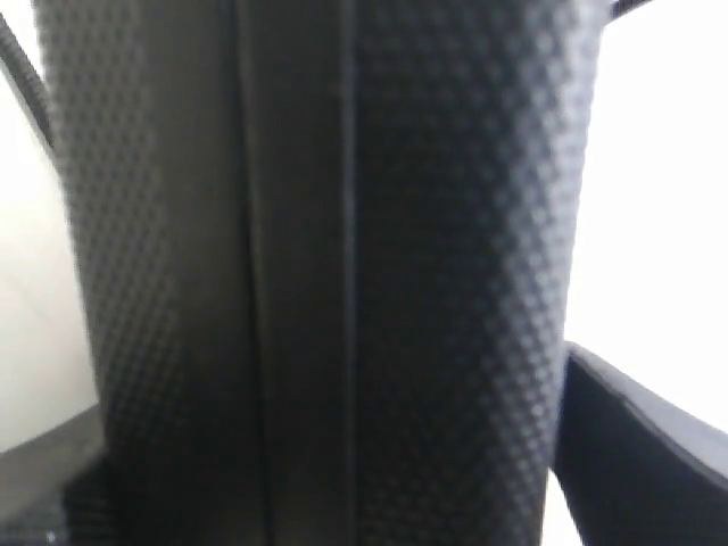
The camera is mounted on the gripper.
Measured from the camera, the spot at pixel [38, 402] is 6.2 inches away.
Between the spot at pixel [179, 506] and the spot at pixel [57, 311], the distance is 5.2 inches.
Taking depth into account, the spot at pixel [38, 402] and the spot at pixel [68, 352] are 0.7 inches apart.
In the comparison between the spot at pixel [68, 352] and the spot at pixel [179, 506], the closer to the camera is the spot at pixel [179, 506].
